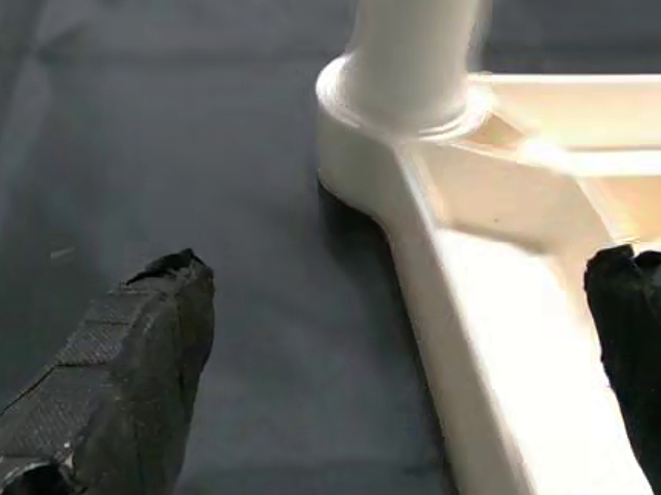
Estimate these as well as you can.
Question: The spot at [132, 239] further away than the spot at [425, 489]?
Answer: yes

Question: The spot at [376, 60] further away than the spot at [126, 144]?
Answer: no

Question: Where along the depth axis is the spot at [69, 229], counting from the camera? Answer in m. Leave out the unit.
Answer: 0.208

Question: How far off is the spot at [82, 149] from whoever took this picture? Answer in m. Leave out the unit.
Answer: 0.231

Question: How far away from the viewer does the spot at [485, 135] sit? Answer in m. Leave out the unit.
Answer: 0.208

